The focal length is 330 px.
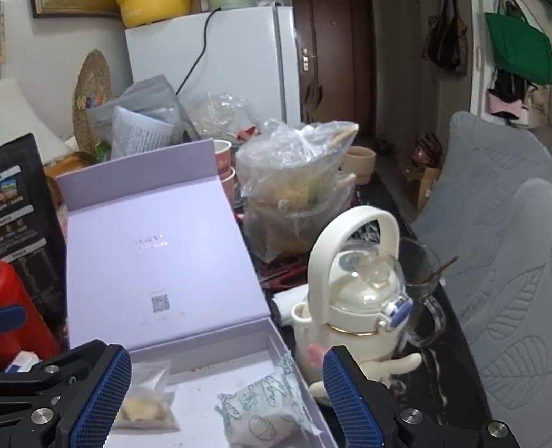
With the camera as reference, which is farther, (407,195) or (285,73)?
(407,195)

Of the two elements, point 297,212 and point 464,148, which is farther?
point 464,148

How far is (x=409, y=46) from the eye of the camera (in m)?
2.52

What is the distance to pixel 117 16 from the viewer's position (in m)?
0.84

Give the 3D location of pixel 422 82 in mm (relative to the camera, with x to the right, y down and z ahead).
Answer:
(1297, -1239, 2425)

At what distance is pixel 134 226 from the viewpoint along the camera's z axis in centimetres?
38.2

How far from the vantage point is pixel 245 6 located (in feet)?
2.63

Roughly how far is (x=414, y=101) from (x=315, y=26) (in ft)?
4.77

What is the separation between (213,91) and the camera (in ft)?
2.96

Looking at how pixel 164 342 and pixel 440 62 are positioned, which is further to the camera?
pixel 440 62

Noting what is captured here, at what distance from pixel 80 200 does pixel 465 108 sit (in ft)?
6.66

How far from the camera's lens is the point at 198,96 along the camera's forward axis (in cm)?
90.7

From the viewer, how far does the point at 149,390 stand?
263 mm

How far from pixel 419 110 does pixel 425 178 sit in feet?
3.07

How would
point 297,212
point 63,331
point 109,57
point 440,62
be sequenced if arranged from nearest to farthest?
point 63,331 → point 297,212 → point 109,57 → point 440,62

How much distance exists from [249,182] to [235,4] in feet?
2.29

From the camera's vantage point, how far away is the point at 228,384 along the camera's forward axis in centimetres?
31.6

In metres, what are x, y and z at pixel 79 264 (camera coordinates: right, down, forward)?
(-0.236, 0.045, 0.338)

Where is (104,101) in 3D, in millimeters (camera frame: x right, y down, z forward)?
(-379, -295, 634)

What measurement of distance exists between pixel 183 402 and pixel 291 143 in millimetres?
352

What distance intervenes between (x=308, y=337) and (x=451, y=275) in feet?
1.79

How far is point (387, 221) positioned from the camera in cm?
25.1

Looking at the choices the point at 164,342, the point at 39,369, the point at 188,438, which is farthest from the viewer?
the point at 164,342
